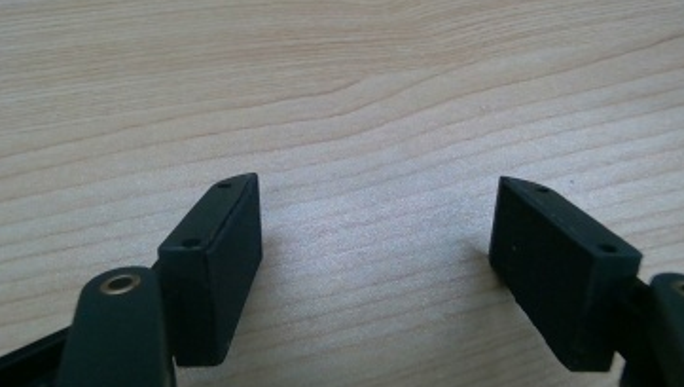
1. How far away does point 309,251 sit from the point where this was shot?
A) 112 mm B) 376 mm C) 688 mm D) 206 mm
A) 112 mm
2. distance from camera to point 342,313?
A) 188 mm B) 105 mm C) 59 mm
B) 105 mm
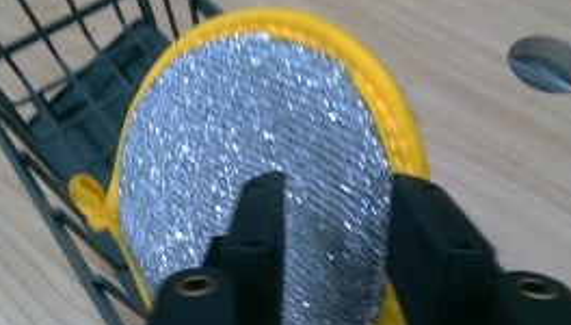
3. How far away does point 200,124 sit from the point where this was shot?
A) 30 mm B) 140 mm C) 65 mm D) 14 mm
B) 140 mm
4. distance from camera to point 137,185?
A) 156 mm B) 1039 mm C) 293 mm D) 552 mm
A) 156 mm
